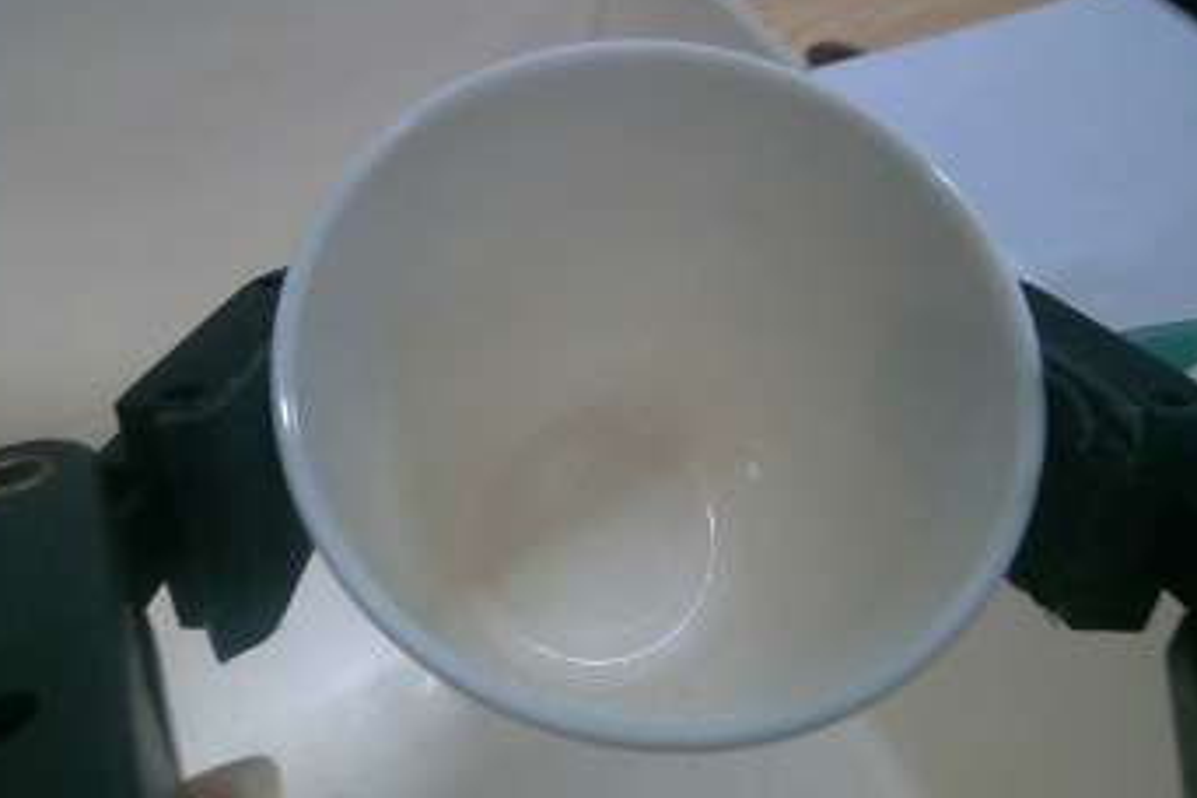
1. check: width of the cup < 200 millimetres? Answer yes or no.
Yes
